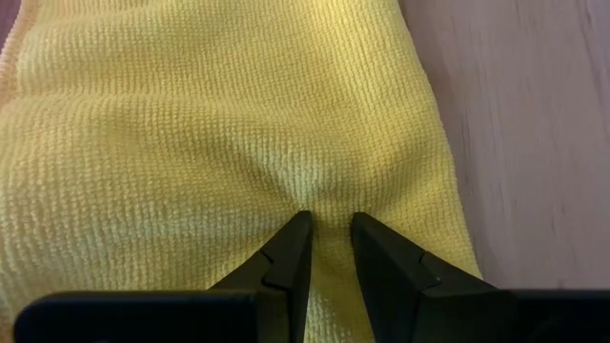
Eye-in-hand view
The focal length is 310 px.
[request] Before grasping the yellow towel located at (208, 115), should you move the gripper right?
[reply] No.
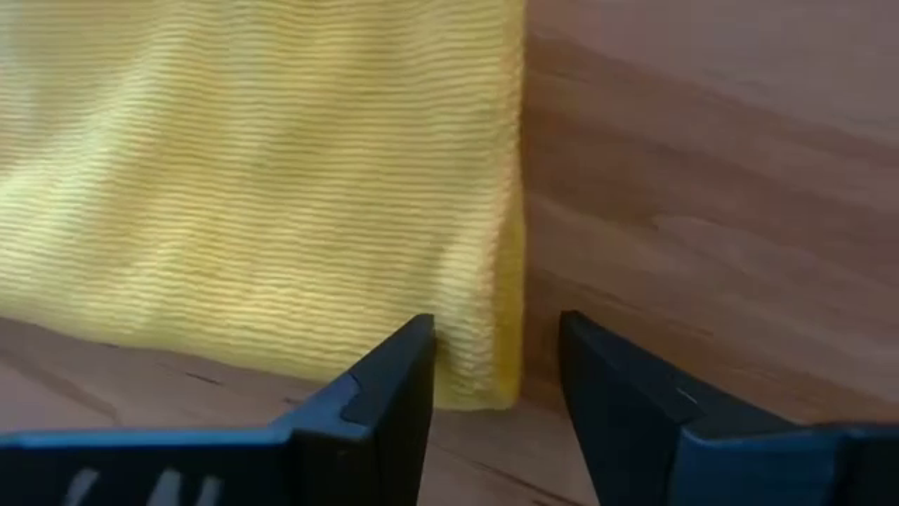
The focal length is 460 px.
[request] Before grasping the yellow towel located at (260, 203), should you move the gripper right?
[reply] No.
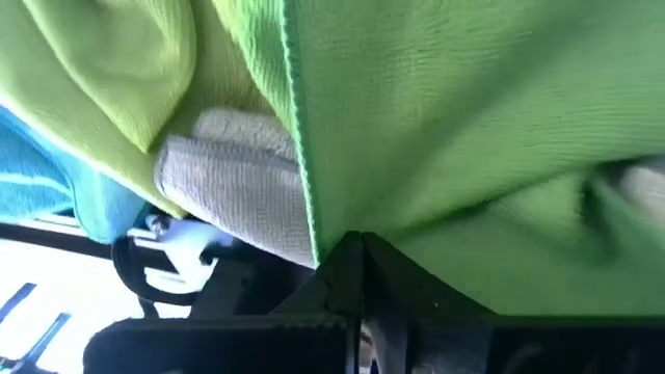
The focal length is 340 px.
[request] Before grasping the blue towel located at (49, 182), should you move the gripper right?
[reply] No.
